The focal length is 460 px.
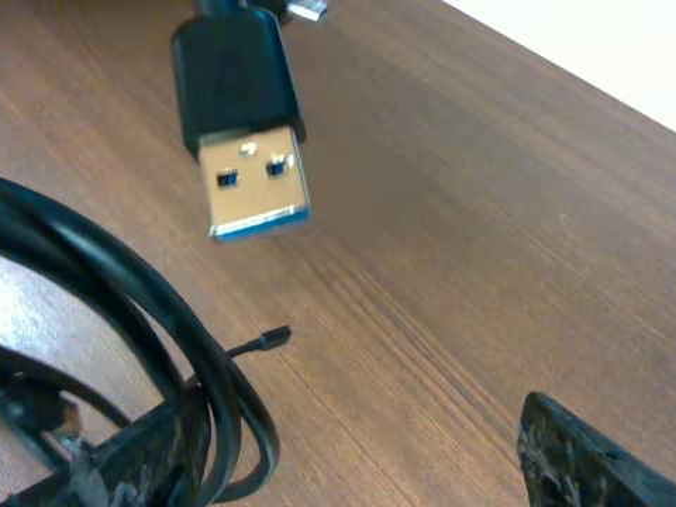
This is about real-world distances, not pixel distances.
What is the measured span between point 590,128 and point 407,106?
0.699ft

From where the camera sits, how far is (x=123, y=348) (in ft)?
1.321

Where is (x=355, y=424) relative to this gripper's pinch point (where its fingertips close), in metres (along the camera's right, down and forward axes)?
(0.008, 0.101, 0.266)

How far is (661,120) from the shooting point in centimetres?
50.5

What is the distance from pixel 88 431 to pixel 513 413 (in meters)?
0.337

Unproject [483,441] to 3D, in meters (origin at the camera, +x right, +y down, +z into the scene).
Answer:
(0.114, 0.147, 0.349)

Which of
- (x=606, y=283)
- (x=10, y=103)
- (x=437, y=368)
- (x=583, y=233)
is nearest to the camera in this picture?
(x=437, y=368)

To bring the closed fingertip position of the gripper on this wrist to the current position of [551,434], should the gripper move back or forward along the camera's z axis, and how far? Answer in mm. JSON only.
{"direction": "back", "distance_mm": 17}

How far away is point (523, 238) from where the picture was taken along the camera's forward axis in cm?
43.8

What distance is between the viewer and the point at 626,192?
0.460 meters

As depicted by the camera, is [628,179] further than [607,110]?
No

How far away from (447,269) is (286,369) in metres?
0.171

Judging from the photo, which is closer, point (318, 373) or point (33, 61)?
point (318, 373)

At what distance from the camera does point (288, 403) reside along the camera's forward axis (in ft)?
1.220

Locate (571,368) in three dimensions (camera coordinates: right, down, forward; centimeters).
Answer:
(19.7, 9.7, 37.4)

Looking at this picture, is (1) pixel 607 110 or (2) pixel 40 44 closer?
(1) pixel 607 110

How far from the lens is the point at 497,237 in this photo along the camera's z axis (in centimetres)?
44.0

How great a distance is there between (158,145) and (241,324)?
0.240m

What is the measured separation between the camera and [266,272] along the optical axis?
1.419ft

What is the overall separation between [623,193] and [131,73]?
58.9cm

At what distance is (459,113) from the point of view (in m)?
0.525

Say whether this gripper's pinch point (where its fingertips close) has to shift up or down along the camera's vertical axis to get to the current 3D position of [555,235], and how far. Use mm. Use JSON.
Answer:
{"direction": "up", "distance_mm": 52}

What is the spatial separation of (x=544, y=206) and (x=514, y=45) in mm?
259

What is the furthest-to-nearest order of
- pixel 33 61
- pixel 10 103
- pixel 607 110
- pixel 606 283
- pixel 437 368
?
1. pixel 33 61
2. pixel 10 103
3. pixel 607 110
4. pixel 606 283
5. pixel 437 368

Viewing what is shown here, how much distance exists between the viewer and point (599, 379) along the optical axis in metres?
0.368

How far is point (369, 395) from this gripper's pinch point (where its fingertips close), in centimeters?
29.0

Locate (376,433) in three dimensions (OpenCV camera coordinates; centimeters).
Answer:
(3.1, 14.1, 35.7)
